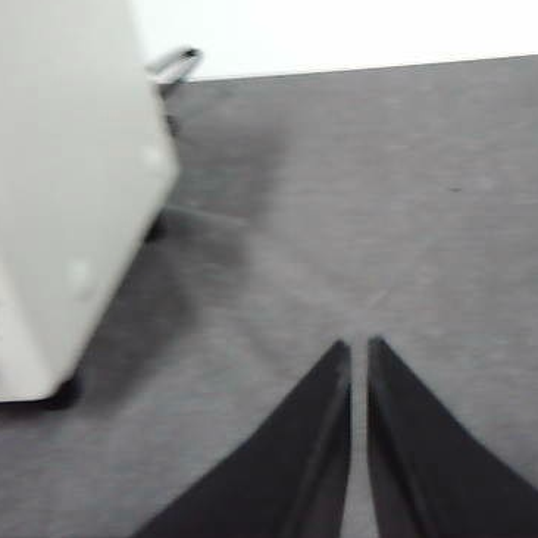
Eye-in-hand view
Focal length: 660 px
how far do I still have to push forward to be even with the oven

about 4.9 in

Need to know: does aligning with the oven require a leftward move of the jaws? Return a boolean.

true

